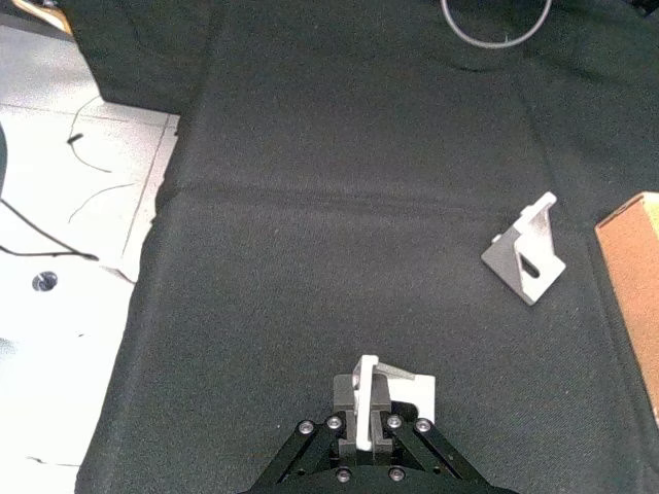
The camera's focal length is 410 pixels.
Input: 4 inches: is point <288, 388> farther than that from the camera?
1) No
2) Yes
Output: 2
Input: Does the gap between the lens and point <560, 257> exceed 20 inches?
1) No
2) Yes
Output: 1
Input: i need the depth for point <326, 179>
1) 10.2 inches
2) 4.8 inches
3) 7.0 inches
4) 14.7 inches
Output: 1
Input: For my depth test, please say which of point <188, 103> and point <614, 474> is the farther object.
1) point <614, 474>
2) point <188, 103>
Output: 2
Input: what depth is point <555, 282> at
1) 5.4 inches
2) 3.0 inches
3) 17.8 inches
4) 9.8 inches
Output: 4
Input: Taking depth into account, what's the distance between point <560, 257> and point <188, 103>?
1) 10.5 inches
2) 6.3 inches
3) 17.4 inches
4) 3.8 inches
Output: 1
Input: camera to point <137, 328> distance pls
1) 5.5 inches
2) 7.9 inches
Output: 2
